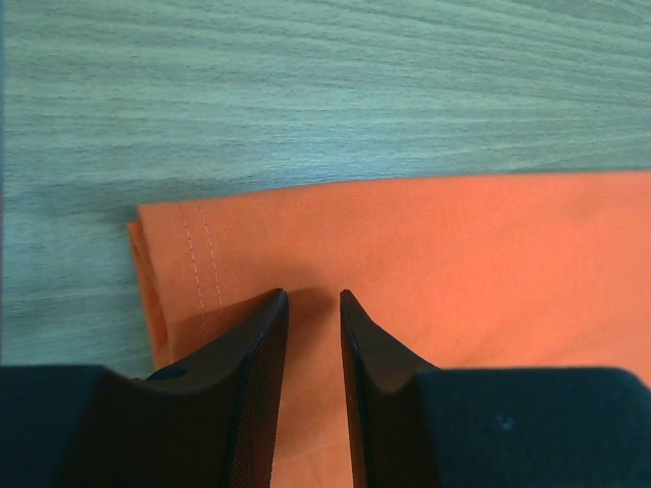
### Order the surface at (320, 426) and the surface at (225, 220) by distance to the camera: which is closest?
the surface at (225, 220)

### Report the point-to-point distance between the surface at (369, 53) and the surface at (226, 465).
~15.6 cm

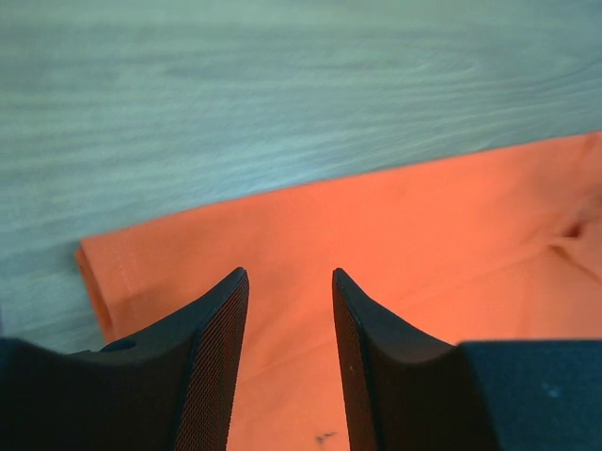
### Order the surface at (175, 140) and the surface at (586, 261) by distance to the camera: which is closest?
the surface at (175, 140)

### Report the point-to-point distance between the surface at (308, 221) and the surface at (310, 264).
~2.8 cm

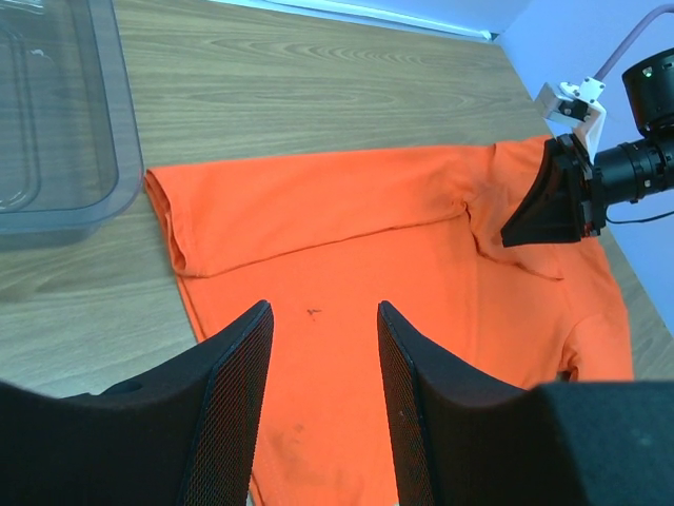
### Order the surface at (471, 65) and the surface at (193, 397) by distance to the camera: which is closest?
the surface at (193, 397)

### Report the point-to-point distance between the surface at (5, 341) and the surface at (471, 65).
~73.6 cm

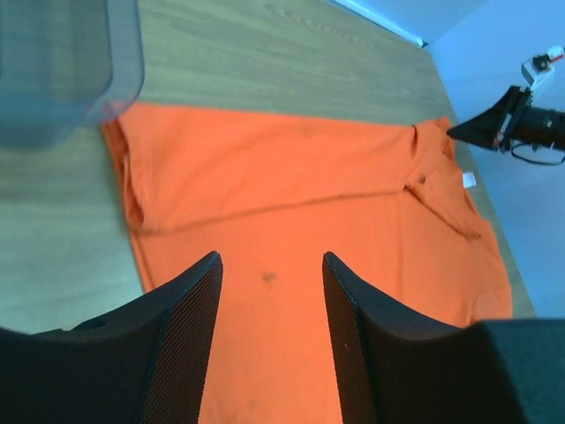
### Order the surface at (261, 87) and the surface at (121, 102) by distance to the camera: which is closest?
the surface at (121, 102)

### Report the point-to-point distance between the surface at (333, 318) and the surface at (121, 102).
~14.7 cm

